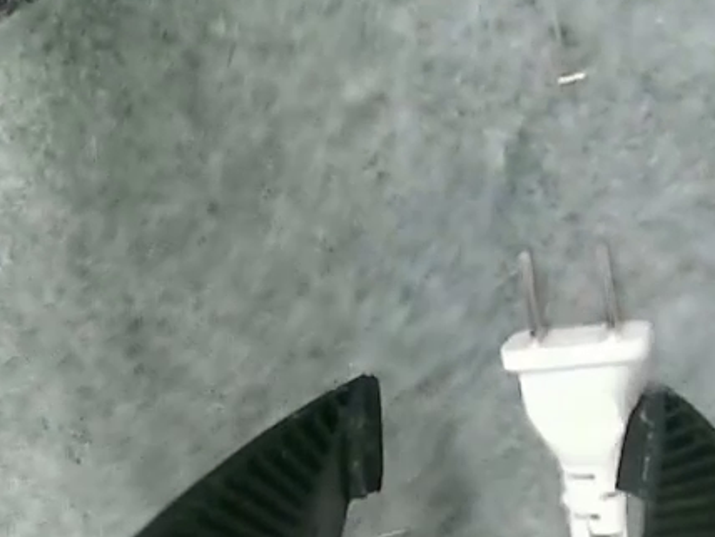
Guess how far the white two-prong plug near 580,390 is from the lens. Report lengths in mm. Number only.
126
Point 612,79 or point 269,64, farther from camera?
point 269,64
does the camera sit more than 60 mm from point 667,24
yes
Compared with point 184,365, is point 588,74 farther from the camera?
no
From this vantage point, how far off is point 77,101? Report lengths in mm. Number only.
172
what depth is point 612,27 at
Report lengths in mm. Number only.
125
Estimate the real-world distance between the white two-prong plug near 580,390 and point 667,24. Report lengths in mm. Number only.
63
